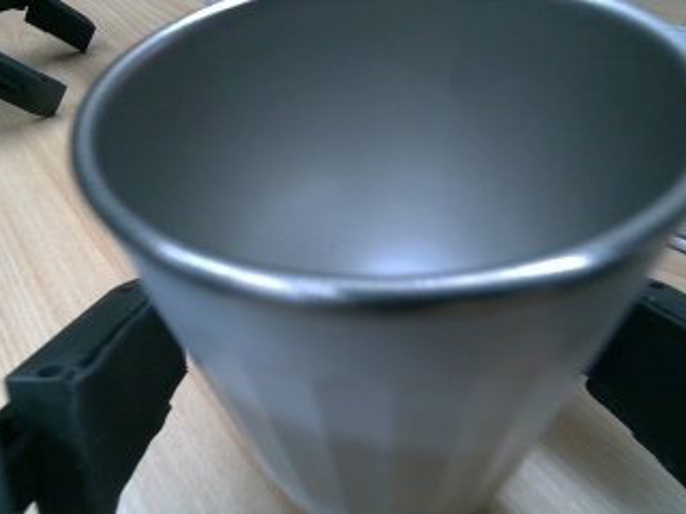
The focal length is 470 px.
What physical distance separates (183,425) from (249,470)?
0.084ft

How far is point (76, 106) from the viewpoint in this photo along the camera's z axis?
0.915 feet

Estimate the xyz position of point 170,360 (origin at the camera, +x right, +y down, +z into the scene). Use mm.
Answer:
(-30, 18, 82)

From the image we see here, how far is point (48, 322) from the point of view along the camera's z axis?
168mm

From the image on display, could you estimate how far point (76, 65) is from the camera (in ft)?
1.043

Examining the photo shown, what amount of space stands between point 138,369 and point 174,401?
8.0 cm

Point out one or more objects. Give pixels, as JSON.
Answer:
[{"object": "cup", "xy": [399, 215]}]

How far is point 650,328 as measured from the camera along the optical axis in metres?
0.072

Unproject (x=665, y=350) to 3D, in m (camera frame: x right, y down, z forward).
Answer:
(0.049, 0.014, 0.070)

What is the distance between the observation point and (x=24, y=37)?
358mm

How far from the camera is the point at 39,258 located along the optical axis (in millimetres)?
192

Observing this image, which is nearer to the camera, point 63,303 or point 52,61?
point 63,303

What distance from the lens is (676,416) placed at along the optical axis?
70 millimetres

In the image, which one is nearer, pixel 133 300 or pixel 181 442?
pixel 133 300

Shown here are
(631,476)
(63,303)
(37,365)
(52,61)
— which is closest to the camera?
(37,365)

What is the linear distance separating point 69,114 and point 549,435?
0.293 meters

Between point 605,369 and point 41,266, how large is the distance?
0.655ft

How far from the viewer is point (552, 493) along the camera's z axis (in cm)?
12.0
